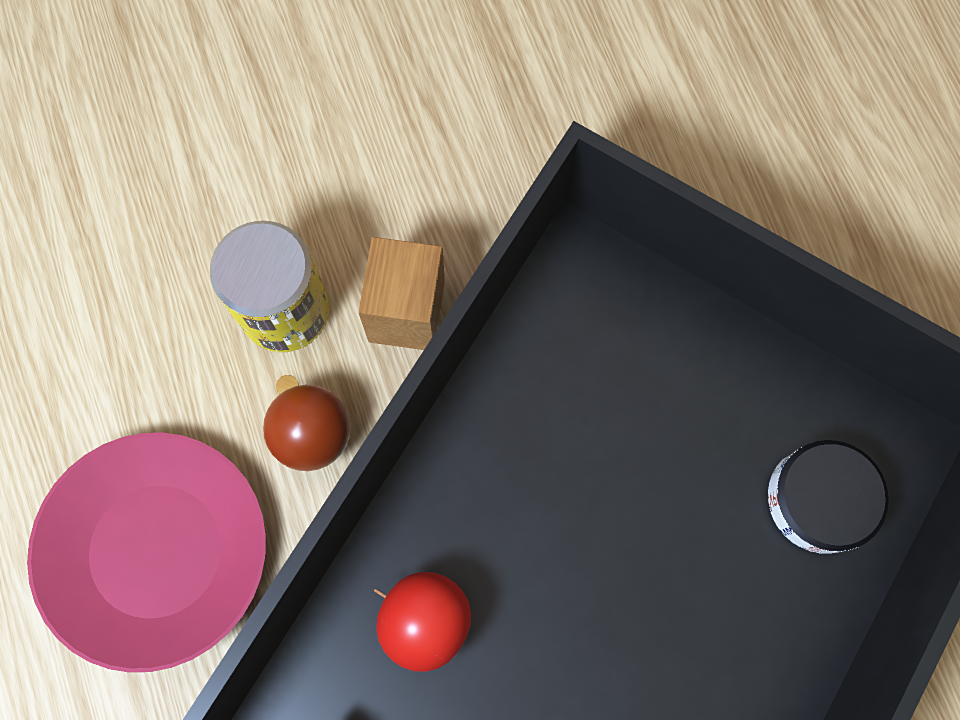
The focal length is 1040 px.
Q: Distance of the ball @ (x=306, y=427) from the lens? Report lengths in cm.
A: 77.1 cm.
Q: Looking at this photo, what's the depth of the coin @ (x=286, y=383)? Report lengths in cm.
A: 84.4 cm.
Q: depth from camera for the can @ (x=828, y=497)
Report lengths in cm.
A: 79.1 cm.
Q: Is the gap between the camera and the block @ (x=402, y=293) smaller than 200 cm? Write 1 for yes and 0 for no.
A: 1
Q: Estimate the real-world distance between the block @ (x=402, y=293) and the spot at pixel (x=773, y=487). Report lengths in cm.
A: 32.3 cm.
